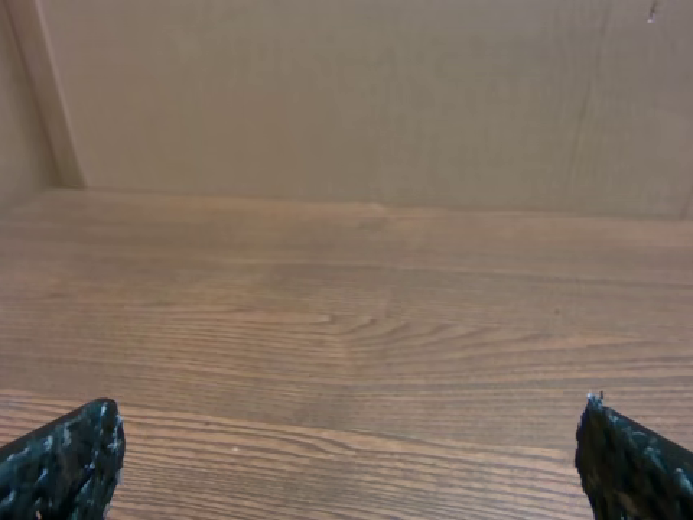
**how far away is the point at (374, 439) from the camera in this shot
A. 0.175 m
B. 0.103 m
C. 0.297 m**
C

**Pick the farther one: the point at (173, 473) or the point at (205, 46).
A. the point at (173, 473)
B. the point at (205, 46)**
B

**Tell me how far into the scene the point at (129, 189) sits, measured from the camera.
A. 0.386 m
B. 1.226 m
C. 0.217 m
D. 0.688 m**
D

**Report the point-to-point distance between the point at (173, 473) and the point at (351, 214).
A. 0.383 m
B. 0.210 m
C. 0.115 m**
A

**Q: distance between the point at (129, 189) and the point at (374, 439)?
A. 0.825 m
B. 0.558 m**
B

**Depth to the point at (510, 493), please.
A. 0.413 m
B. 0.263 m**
B

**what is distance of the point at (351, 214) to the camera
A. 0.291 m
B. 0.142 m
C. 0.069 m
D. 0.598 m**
D

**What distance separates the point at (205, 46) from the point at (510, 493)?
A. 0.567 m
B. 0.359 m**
A

